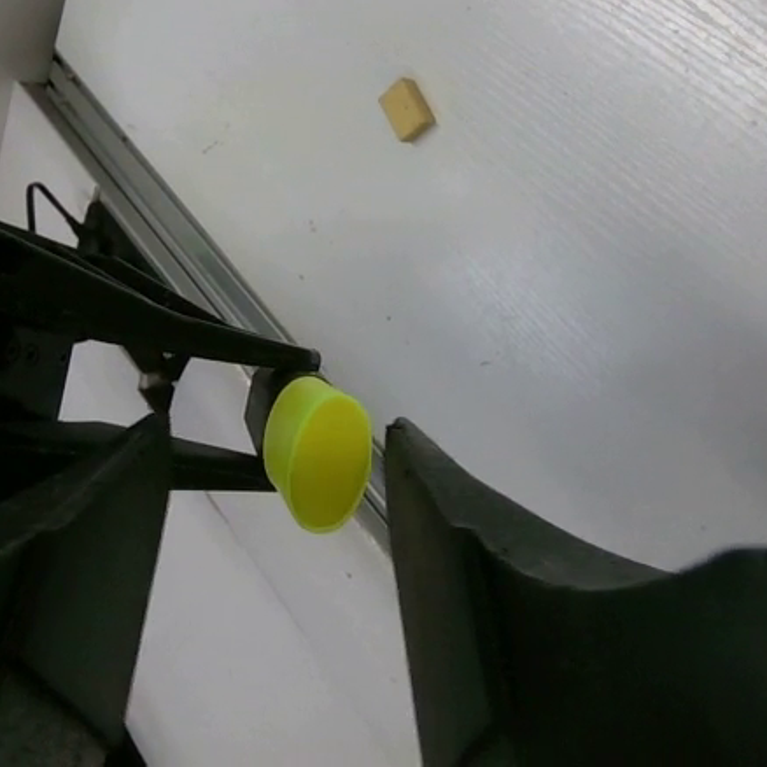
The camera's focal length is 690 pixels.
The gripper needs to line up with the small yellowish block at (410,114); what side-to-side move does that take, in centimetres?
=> 7.0 centimetres to the right.
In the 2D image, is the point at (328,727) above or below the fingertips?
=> Below.
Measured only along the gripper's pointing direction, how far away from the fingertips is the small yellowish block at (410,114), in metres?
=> 0.294 metres.
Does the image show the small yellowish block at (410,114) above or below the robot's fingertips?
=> Above.
